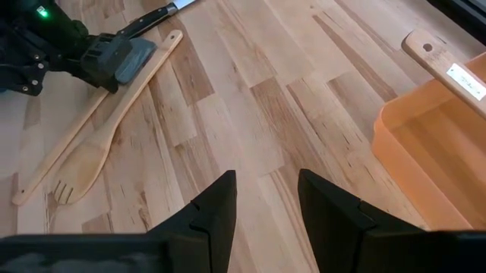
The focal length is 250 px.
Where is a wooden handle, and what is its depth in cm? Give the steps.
Pixel: (437, 61)
Edges: (442, 82), (459, 62)
Size in the image = √((459 − 442)² + (82 − 62)²) = 26 px
Actual size ≈ 2.1 cm
Distance from the camera = focal length × actual size / size in the image = 250 × 2.1 / 26 = 20.2 cm
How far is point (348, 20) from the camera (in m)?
0.351
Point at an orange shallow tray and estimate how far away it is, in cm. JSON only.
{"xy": [433, 140], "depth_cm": 26.4}
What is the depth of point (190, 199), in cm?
29.0
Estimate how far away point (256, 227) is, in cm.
26.3
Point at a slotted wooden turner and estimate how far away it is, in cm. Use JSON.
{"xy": [84, 162], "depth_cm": 32.7}
